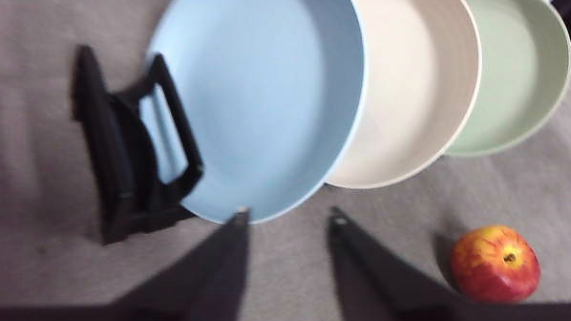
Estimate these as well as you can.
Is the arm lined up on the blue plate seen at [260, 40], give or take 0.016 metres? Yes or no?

No.

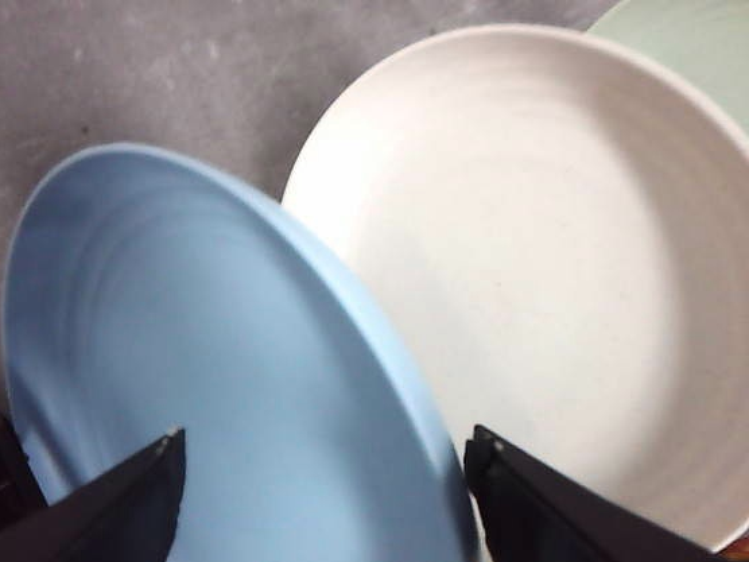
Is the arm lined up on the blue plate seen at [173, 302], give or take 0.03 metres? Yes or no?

No.

